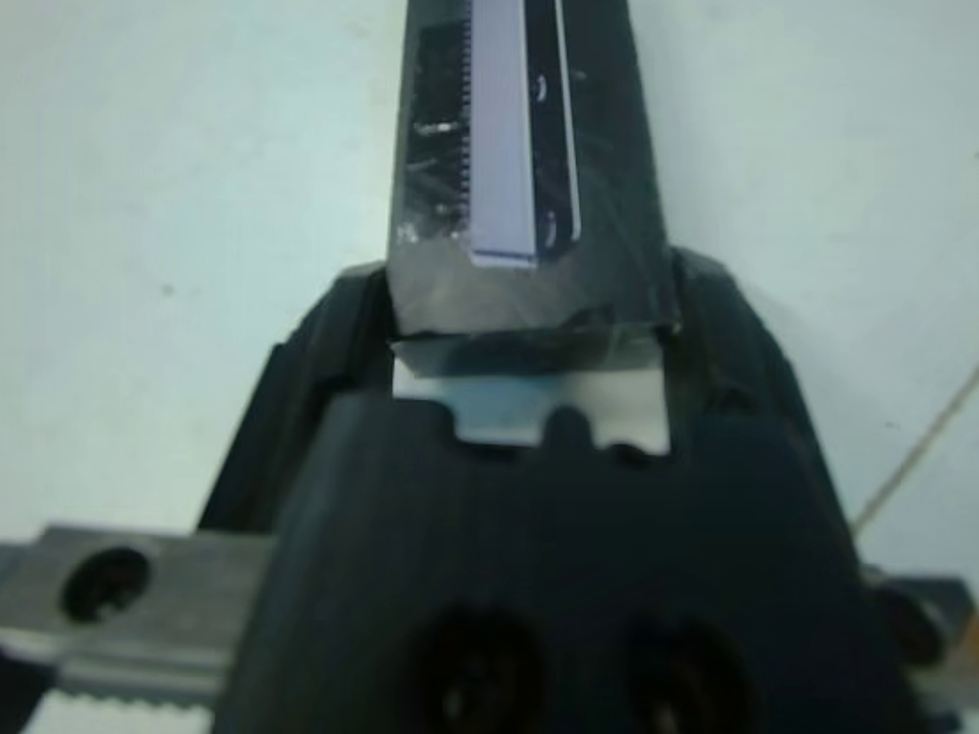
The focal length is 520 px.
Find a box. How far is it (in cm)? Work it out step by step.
Pixel: (530, 262)
Opposite edges: (397, 166), (648, 143)
Size in the image = √((648 - 397)² + (166 - 143)²) = 252 px
True size ≈ 5.2 cm
Depth = focal length × true size / size in the image = 520 × 5.2 / 252 = 10.7 cm
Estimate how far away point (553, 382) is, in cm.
11.7
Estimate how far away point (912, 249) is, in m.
0.120
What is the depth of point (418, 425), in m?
0.055
